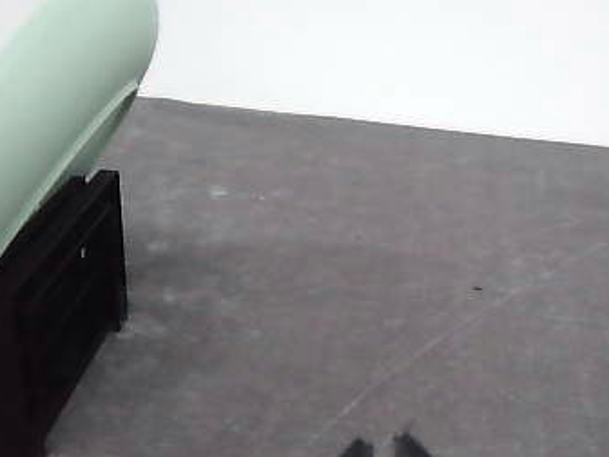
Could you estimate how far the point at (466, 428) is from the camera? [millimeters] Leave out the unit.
343

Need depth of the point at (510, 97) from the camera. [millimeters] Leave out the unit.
700

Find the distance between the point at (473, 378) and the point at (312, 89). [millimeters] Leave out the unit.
397

